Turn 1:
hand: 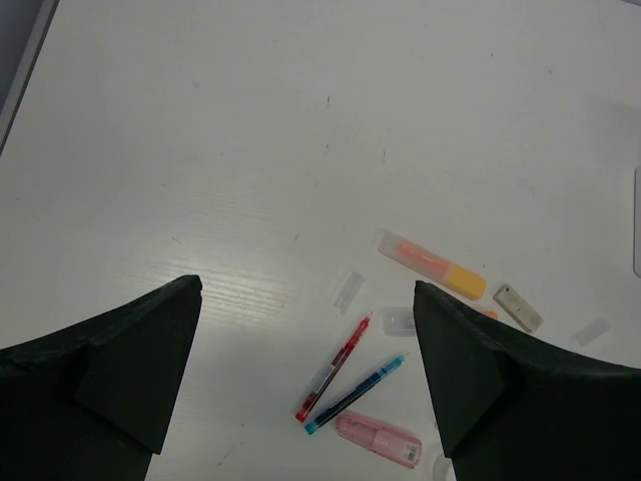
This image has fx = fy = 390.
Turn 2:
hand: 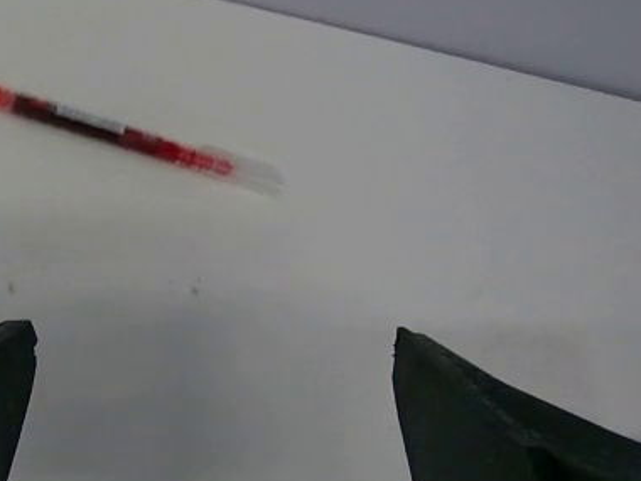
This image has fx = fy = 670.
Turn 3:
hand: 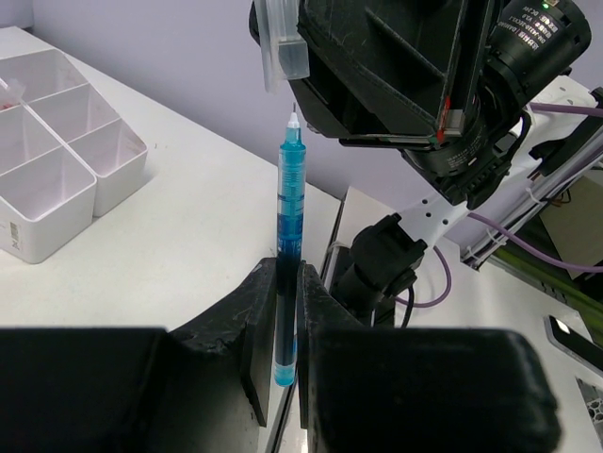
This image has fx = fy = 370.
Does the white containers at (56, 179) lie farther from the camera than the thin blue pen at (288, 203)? yes
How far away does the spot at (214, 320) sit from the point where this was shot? 0.086m
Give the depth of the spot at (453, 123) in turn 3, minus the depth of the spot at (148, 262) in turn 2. -0.122m
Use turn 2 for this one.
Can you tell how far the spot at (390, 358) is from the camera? 0.356m
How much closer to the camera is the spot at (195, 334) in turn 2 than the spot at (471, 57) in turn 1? 0.188m
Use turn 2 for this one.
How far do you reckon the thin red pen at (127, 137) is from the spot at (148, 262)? 0.056m
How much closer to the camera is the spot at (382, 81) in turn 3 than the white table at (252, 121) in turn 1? 0.283m
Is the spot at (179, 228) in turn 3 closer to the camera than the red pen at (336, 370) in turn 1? no
